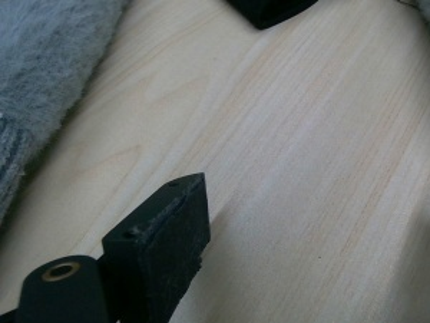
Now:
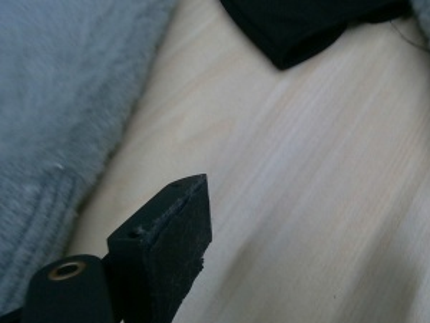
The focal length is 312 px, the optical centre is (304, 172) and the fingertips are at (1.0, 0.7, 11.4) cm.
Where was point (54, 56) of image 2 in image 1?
out of view
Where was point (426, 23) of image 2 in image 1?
out of view
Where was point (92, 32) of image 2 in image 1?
out of view
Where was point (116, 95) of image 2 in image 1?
[72, 45]
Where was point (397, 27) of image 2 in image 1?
out of view
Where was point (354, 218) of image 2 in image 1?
[340, 174]
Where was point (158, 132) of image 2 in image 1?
[124, 93]
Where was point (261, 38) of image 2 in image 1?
out of view
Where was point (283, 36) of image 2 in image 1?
out of view
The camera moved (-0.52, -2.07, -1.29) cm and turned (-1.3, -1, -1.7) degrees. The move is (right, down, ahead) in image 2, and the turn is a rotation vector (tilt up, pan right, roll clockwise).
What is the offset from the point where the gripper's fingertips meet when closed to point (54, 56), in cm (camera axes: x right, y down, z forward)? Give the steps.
In image 1: out of view, so can't triangulate
Depth by eye ~ 12.1 cm
Right of the camera = (x - centre x) * depth / focal length = (54 - 304) * 12.1 / 312 = -9.7 cm
Down from the camera = (y - centre y) * depth / focal length = (56 - 172) * 12.1 / 312 = -4.5 cm
From the fingertips = (right, down, depth) - fingertips = (-9.7, -4.5, 12.1) - (1.0, 0.7, 11.4) = (-10.7, -5.2, 0.7) cm
If I closed now, would that point be between the fingertips? no
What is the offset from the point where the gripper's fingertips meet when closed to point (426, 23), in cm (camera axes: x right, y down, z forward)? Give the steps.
In image 1: out of view, so can't triangulate
Depth by eye ~ 16.5 cm
Right of the camera = (x - centre x) * depth / focal length = (426 - 304) * 16.5 / 312 = 6.5 cm
Down from the camera = (y - centre y) * depth / focal length = (23 - 172) * 16.5 / 312 = -7.9 cm
From the fingertips = (right, down, depth) - fingertips = (6.5, -7.9, 16.5) - (1.0, 0.7, 11.4) = (5.5, -8.6, 5.1) cm
If I closed now, would that point be between the fingertips? no
